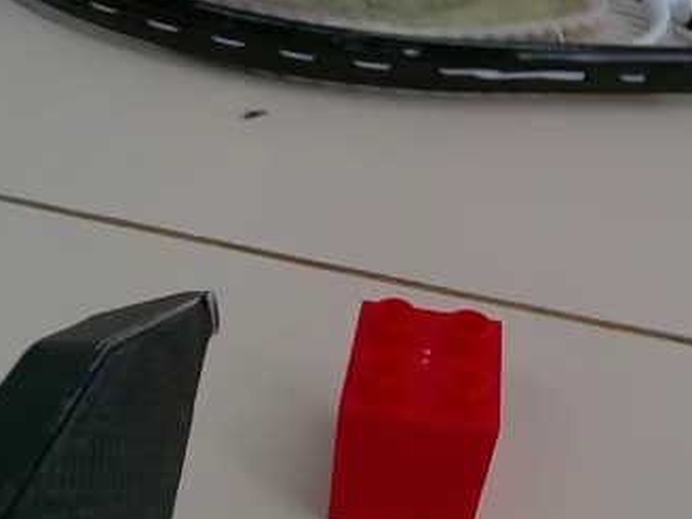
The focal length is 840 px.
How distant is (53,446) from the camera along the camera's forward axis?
0.066 m

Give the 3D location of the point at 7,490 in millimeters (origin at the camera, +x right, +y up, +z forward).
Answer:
(-24, -16, 62)

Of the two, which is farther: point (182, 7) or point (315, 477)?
point (182, 7)

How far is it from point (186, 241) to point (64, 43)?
13.6 centimetres

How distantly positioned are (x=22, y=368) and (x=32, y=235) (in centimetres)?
17.6

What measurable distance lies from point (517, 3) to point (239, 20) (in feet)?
0.420

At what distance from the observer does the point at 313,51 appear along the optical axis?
1.007ft

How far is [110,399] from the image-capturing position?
75mm

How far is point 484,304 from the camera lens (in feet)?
0.738

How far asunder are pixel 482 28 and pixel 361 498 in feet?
0.756

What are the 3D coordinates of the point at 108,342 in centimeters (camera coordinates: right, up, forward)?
(-2.1, -0.7, 7.7)

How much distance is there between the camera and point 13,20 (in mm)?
344

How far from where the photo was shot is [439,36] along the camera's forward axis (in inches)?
13.11

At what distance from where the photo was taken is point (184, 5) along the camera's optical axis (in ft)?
1.018

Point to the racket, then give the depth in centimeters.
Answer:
(420, 58), 30.9 centimeters

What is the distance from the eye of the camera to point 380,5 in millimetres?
350
